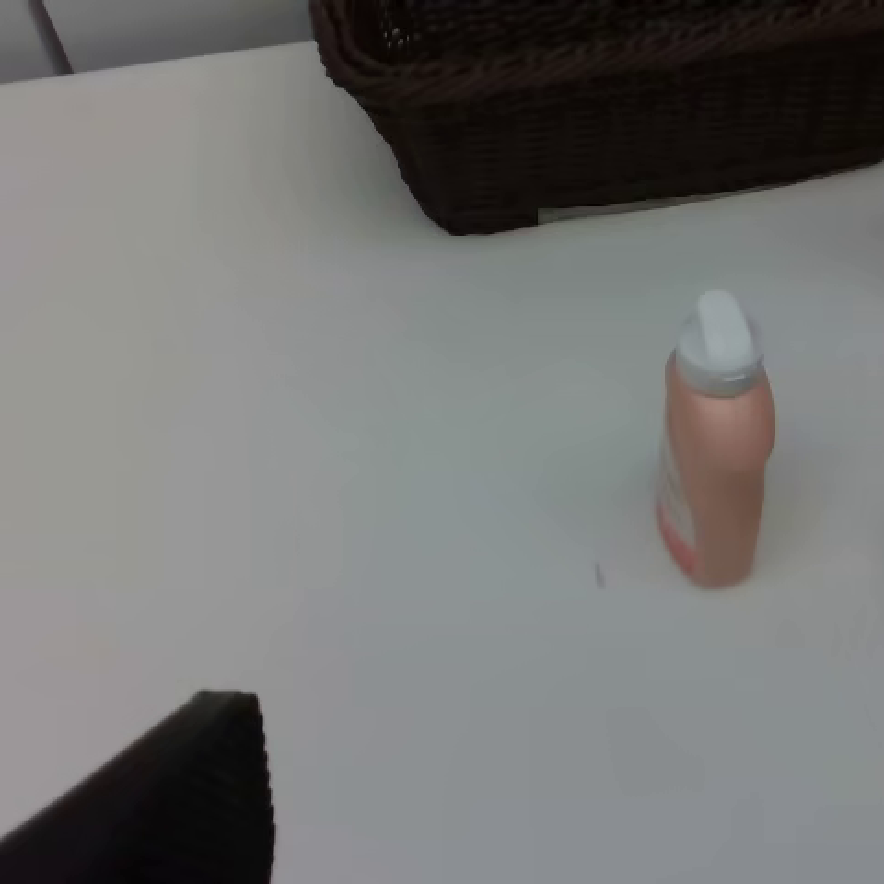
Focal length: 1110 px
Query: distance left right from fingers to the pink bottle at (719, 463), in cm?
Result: right 3.7
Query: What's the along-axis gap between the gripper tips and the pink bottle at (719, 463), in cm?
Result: 22.4
